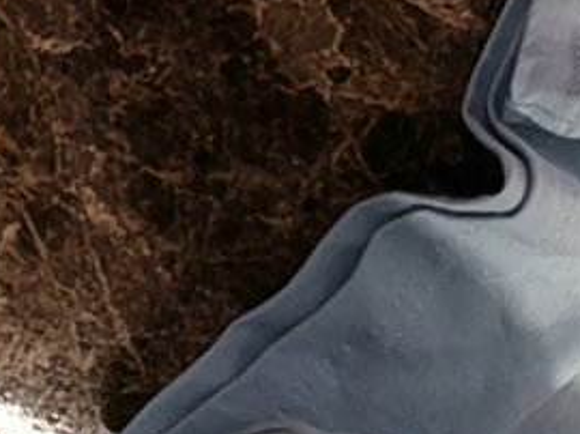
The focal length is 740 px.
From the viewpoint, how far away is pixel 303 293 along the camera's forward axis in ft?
0.495

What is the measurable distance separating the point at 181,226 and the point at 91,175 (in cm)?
2.0

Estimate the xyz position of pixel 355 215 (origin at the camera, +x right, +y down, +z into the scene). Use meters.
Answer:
(0.013, 0.000, 0.150)

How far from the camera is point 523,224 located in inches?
6.04

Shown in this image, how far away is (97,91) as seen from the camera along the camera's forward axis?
13.3 cm

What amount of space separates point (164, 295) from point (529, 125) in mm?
82

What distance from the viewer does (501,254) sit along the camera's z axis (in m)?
0.157

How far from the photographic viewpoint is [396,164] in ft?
0.496

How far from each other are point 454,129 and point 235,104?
4.7cm

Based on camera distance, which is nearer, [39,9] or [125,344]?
[39,9]

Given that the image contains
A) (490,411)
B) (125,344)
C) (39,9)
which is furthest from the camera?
(490,411)

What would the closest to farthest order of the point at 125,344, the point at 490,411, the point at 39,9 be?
the point at 39,9 → the point at 125,344 → the point at 490,411

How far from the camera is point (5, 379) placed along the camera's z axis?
0.144m

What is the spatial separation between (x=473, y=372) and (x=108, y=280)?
0.085 meters

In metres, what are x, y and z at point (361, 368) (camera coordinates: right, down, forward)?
(0.015, 0.033, 0.156)

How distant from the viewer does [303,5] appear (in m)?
0.138

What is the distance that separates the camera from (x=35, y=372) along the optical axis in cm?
14.5

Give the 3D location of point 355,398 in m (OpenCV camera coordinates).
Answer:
(0.014, 0.040, 0.158)

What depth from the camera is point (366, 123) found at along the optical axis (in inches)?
5.80

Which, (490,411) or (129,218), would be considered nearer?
(129,218)

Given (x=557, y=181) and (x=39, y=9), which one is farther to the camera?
(x=557, y=181)

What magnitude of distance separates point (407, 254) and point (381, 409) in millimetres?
37

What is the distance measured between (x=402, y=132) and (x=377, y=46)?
1.9 cm
